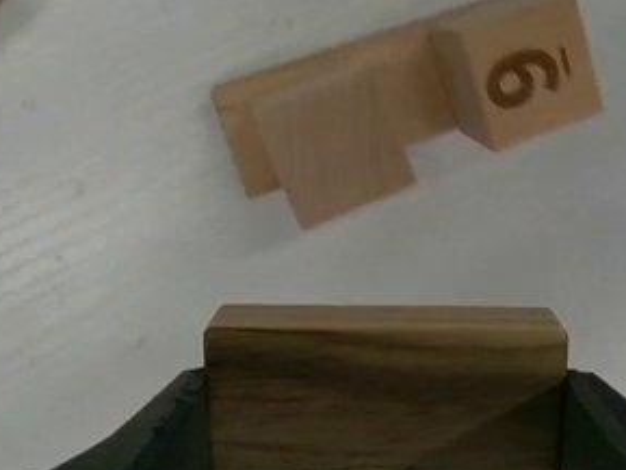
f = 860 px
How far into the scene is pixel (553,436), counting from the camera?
About 0.13 m.
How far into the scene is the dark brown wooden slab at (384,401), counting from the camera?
About 0.14 m.
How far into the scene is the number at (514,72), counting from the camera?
About 0.20 m.
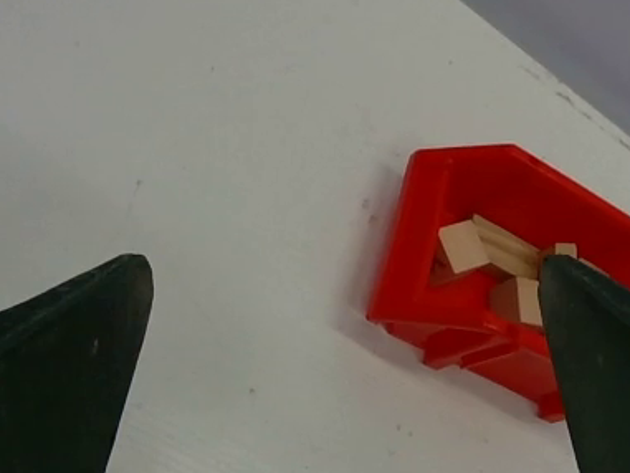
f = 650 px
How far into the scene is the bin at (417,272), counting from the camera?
About 0.35 m.
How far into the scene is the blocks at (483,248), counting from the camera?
About 0.39 m.
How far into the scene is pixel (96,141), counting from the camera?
About 0.35 m.
